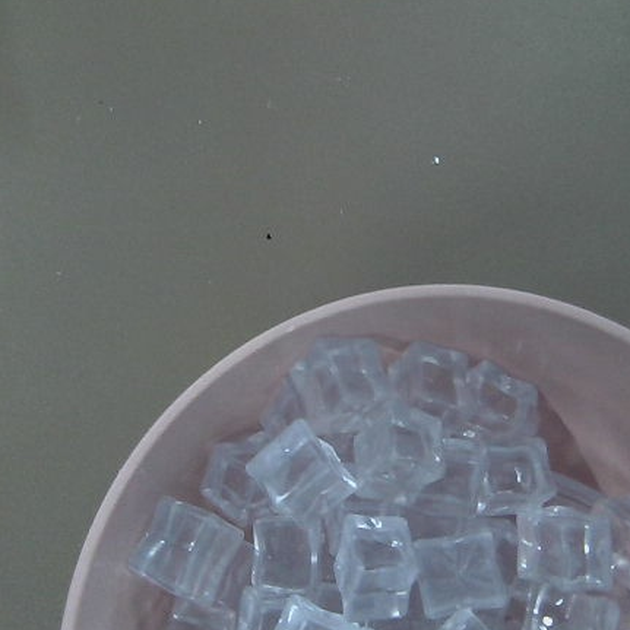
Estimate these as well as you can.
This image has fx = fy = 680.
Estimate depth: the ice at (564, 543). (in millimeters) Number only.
212
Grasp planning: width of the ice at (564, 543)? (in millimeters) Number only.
28
